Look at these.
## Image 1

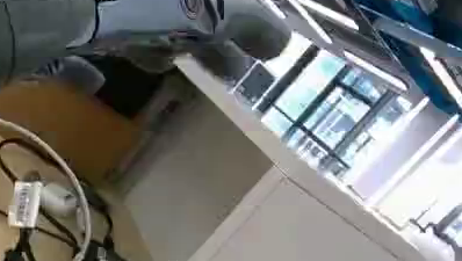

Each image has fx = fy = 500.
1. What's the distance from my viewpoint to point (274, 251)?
369 mm
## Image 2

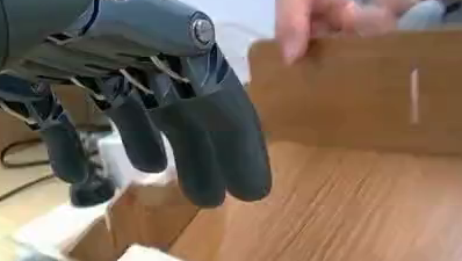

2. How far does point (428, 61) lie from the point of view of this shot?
238 mm
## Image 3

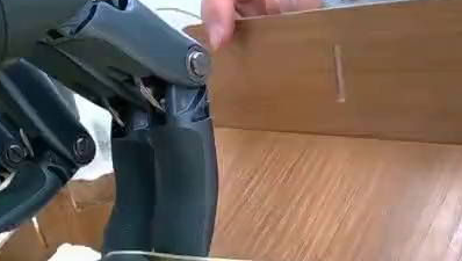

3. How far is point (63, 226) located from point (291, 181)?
114 mm
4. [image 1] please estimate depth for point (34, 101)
661 mm
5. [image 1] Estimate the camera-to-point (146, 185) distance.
760 mm
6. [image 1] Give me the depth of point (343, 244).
396 mm
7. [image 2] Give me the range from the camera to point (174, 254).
258 mm
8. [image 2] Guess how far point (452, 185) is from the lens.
231 mm
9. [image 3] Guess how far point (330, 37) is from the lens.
235 mm
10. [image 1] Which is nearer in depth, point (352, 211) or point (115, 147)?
point (352, 211)
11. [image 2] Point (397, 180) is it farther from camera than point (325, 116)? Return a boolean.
false
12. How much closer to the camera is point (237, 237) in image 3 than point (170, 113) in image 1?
565 mm
